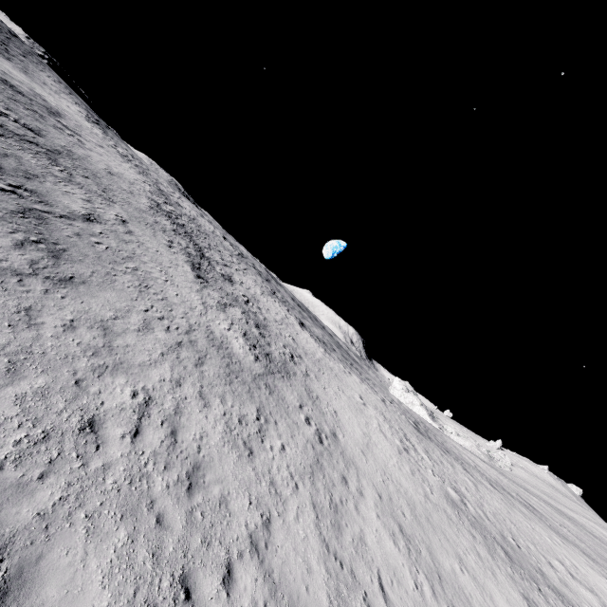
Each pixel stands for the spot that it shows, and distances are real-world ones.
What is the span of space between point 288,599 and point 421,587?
6.50 m

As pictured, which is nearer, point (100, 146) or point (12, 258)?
point (12, 258)

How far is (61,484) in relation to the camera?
239 inches

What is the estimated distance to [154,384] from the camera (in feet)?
33.1

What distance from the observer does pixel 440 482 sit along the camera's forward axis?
21172 mm

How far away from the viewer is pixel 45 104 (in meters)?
33.9

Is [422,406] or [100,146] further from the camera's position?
[422,406]

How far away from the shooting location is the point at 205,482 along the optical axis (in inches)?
332

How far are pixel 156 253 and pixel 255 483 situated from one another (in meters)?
16.1

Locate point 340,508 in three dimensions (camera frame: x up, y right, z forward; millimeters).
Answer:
(-7807, 1388, 11539)

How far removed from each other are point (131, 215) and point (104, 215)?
4367 mm

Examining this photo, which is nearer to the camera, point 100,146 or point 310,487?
point 310,487

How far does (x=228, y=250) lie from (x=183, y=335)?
38.3 meters

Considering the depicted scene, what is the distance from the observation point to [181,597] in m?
5.99

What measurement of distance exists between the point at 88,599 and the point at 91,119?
8085cm

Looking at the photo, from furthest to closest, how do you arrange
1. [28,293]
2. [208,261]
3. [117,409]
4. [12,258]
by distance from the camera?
1. [208,261]
2. [12,258]
3. [28,293]
4. [117,409]

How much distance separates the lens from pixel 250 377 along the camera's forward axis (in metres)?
15.4

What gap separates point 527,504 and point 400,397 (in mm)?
37385

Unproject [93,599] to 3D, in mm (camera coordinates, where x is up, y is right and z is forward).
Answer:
(-4990, -3537, 5109)

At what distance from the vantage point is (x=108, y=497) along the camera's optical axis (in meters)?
6.48

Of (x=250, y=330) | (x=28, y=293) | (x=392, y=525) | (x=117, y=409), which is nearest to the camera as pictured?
(x=117, y=409)

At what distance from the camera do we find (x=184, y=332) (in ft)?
46.9

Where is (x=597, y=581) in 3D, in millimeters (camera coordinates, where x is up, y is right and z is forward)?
(-19691, 20764, 21469)
